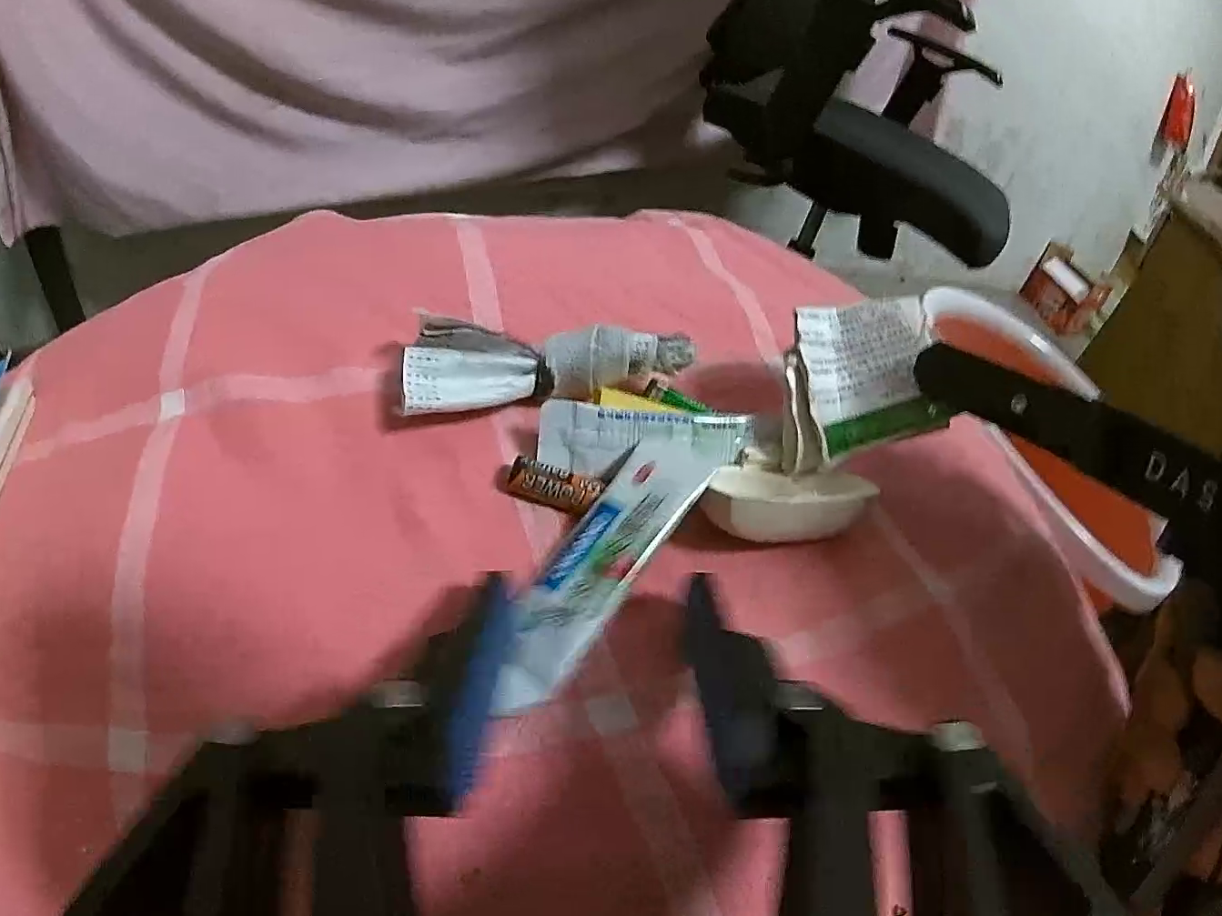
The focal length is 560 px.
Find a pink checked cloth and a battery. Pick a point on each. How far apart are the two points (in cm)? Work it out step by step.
Pink checked cloth: pixel (271, 472), depth ~ 12.4 cm
Battery: pixel (553, 486), depth ~ 14.1 cm
Offset across the image ~ 7.1 cm
Depth offset = 14.1 - 12.4 = 1.7 cm
Distance = sqrt(offset across the image**2 + depth offset**2) = sqrt(7.1**2 + 1.7**2) = 7.3 cm
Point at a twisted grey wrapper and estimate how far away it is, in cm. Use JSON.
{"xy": [499, 372], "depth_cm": 14.9}
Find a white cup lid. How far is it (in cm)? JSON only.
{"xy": [781, 504], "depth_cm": 13.5}
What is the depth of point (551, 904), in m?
0.074
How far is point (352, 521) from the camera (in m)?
0.121
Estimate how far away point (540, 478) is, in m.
0.141
